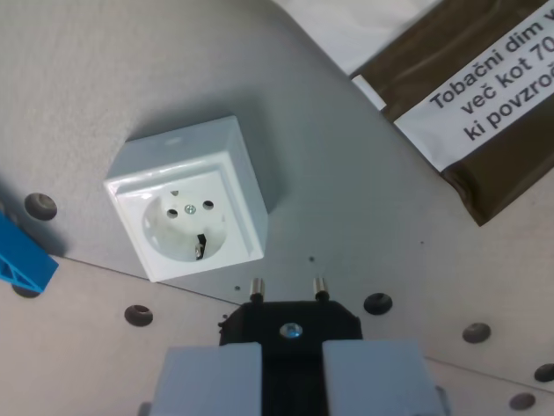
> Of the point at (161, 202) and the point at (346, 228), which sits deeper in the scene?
The point at (346, 228)
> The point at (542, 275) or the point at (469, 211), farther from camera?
The point at (542, 275)
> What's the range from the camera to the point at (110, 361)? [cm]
Approximately 36.9 centimeters
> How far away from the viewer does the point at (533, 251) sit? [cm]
Approximately 32.5 centimeters
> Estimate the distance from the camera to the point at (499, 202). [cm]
Approximately 28.1 centimeters
